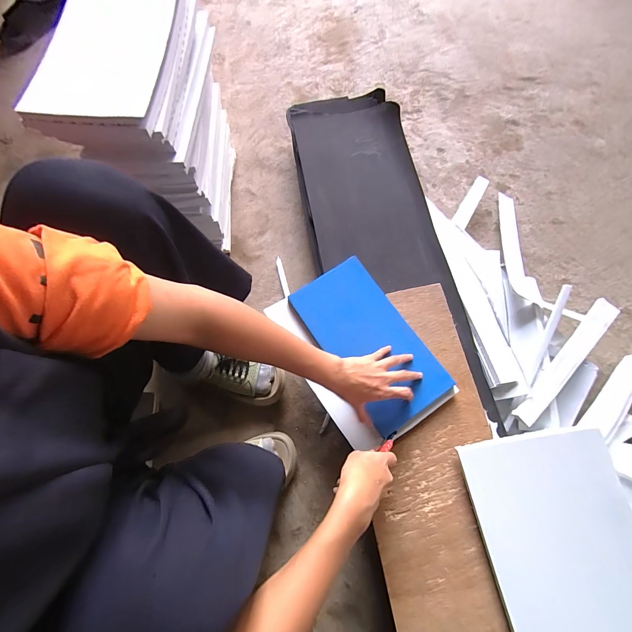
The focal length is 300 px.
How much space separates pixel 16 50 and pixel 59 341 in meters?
1.275

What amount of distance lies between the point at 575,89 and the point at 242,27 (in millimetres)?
971

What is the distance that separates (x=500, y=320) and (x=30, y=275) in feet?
2.094

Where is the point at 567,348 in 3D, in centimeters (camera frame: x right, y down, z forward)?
(45.4, 5.8, 54.2)

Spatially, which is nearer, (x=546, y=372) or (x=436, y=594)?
(x=436, y=594)

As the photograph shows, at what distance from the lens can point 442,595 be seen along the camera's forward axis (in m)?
0.426

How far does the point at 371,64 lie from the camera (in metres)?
0.862

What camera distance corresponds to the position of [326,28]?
903mm

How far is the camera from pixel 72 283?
0.194 m

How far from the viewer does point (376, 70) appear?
2.802 ft

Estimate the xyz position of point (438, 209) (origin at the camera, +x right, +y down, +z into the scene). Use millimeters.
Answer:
(289, -250, 706)

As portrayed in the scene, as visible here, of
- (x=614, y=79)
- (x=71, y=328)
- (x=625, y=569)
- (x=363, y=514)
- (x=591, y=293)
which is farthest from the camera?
(x=614, y=79)

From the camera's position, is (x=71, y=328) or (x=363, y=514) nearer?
(x=71, y=328)

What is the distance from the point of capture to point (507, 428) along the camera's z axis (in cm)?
52.7

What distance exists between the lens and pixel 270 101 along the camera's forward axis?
825 mm

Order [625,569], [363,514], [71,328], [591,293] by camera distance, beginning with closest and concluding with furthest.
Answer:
[71,328] < [363,514] < [625,569] < [591,293]

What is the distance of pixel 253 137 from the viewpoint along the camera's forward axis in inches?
31.38

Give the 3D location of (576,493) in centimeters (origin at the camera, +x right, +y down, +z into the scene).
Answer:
(38.9, 26.6, 44.9)

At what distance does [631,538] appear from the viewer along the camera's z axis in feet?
1.375

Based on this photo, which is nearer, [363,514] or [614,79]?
[363,514]

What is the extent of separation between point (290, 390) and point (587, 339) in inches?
21.70

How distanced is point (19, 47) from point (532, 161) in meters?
1.471

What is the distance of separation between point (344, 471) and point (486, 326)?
38.4 centimetres
